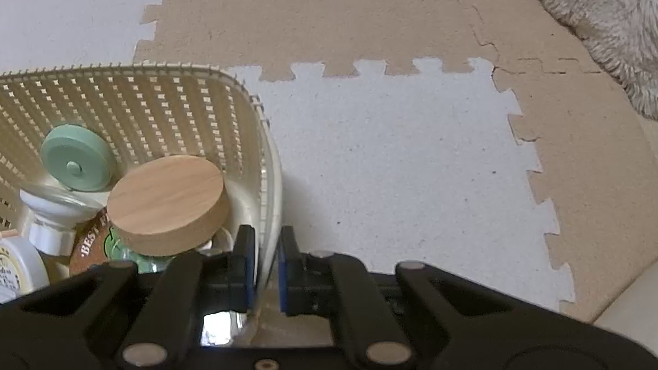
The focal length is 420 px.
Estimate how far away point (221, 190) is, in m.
0.216
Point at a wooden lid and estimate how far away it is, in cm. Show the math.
Location: (168, 205)
Edge pixels: (111, 226), (225, 187)
Apparent size = sqrt((225 - 111)^2 + (226 - 187)^2) = 120 px
Physical size ≈ 6.4 cm
Distance = focal length * physical size / apparent size = 420 * 6.4 / 120 = 22.4 cm
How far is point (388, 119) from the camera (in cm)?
28.2
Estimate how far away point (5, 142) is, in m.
0.231
